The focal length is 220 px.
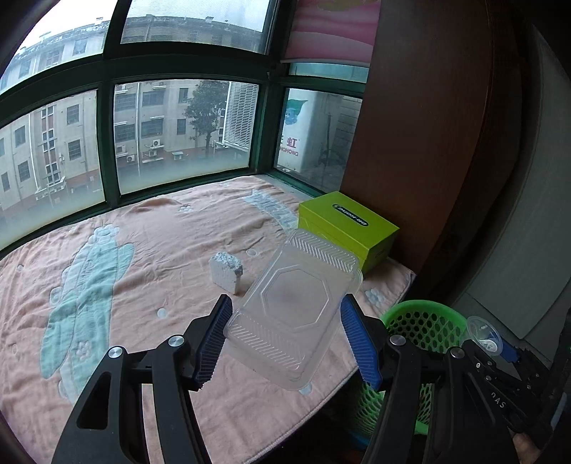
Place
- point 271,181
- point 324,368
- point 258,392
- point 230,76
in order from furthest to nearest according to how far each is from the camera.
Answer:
1. point 271,181
2. point 230,76
3. point 324,368
4. point 258,392

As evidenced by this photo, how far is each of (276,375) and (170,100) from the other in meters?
0.780

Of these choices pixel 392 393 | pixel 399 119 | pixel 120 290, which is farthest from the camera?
pixel 399 119

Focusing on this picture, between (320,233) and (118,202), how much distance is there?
637 millimetres

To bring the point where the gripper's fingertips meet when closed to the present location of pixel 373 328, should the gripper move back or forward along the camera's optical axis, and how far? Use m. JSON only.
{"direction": "back", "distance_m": 0.047}

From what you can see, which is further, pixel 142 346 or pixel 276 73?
pixel 276 73

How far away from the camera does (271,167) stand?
0.958m

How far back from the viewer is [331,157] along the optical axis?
115.4cm

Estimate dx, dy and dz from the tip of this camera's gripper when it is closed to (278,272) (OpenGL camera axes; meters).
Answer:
(-0.004, 0.016, -0.007)

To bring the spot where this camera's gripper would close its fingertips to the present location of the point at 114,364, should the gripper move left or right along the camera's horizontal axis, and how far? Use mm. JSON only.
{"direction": "left", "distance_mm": 61}

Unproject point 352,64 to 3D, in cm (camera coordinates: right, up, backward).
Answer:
(20.6, 54.9, -48.7)

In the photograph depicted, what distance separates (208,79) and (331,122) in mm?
714

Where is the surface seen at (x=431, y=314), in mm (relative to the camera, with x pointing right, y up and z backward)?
(297, -144, -356)

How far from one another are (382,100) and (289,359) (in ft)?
1.824

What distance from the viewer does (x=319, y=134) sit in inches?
41.08

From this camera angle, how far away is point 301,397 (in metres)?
0.243

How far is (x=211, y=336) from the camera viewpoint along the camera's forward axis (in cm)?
8.3

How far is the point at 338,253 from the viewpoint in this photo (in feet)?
0.477

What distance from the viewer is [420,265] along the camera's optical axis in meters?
0.484

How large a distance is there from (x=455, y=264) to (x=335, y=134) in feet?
2.941

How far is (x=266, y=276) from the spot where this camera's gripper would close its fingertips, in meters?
0.019

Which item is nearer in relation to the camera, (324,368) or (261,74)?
(324,368)

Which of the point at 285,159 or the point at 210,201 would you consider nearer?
the point at 210,201

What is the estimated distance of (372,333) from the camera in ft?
0.263

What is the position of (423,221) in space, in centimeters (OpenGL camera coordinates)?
(32.9, 5.1, -44.6)

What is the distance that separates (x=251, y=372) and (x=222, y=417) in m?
0.080

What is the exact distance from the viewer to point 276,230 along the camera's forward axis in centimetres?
57.0
